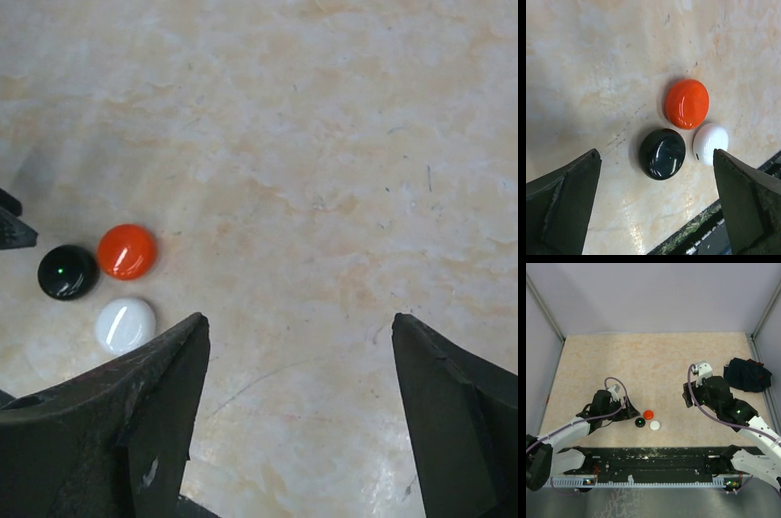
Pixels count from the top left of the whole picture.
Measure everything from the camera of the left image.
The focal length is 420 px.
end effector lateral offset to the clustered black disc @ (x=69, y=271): left: 200 millimetres
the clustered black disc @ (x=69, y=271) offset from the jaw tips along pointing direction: 140 millimetres
